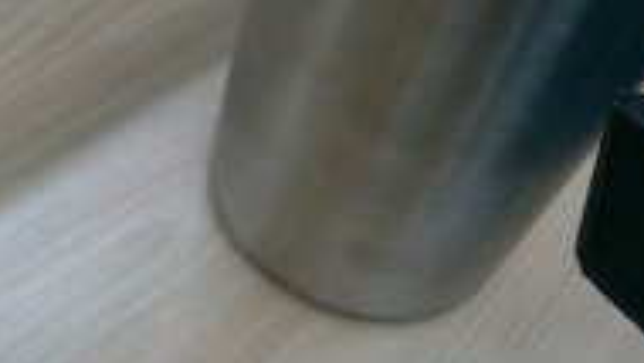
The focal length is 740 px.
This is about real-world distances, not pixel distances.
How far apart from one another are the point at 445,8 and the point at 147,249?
0.337 ft

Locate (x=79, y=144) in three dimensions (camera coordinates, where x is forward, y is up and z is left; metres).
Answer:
(0.208, 0.011, 0.071)

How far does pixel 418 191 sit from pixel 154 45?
12.1 cm

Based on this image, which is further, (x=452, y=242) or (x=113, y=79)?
(x=113, y=79)

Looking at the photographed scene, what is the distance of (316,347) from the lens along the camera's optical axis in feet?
0.622

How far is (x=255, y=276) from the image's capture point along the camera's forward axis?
198 mm

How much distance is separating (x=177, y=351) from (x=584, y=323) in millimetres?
111

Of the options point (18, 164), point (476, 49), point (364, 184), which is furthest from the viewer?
point (18, 164)

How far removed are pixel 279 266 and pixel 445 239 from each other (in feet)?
0.138

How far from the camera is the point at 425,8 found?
0.134 meters

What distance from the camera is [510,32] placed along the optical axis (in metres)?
0.134

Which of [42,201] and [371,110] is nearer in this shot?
[371,110]

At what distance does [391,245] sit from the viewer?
0.175m

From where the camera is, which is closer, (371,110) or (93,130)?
(371,110)

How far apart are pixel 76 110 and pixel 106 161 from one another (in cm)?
2.2

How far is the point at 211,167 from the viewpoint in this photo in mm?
207

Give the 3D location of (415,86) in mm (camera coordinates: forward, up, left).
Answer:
(144, 18, -17)

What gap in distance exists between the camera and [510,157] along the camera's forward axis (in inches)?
6.18

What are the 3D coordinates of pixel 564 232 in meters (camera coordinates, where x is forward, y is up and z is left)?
(0.238, -0.014, -0.070)

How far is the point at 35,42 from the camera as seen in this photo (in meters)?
0.230

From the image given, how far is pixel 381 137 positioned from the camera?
154 mm

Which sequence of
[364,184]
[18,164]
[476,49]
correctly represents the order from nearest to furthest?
[476,49] < [364,184] < [18,164]
